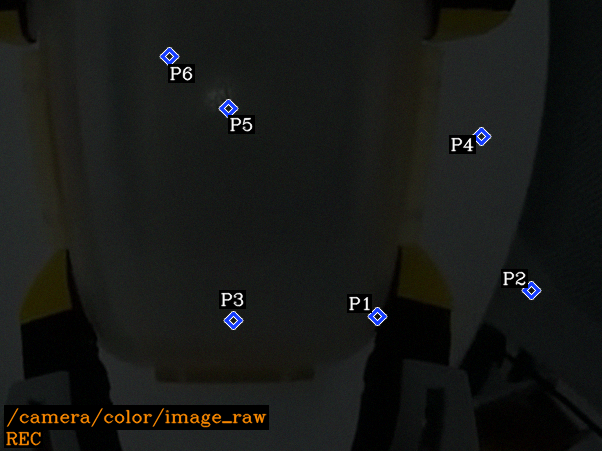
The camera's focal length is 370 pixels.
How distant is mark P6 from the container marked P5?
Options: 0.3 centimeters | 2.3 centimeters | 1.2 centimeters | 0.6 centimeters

2.3 centimeters

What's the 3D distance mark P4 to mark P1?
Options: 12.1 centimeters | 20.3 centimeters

12.1 centimeters

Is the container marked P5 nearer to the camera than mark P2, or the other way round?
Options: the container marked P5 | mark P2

the container marked P5

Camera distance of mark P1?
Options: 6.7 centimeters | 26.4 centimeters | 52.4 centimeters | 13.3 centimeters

13.3 centimeters

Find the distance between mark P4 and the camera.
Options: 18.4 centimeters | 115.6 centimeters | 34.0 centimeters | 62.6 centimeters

18.4 centimeters

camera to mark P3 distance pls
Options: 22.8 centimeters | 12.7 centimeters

12.7 centimeters

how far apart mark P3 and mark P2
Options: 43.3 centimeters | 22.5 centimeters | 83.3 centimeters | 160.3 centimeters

22.5 centimeters

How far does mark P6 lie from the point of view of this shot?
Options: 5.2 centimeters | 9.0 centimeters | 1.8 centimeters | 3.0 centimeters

9.0 centimeters

